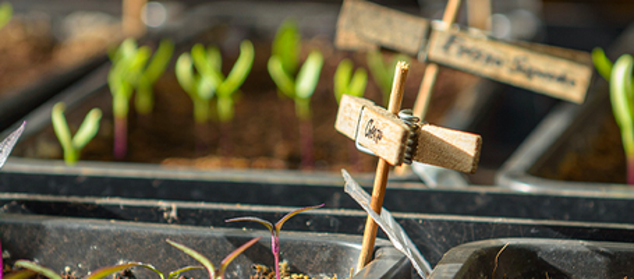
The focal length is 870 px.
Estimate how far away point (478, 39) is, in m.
0.236
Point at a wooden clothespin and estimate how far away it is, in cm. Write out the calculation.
Pixel: (399, 145)
Opposite edges: (346, 95), (474, 170)
Size in pixels = √((474 − 346)² + (170 − 95)²) = 148 px
True size ≈ 2.9 cm
Depth = focal length × true size ÷ size in pixels = 870 × 2.9 ÷ 148 = 17.0 cm
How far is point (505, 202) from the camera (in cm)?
23.2
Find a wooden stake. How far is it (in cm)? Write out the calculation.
Pixel: (382, 170)
Opposite edges: (357, 271), (401, 62)
Size in pixels = √((401 − 357)² + (271 − 62)²) = 214 px
True size ≈ 4.4 cm
Depth = focal length × true size ÷ size in pixels = 870 × 4.4 ÷ 214 = 17.9 cm
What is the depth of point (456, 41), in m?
0.241
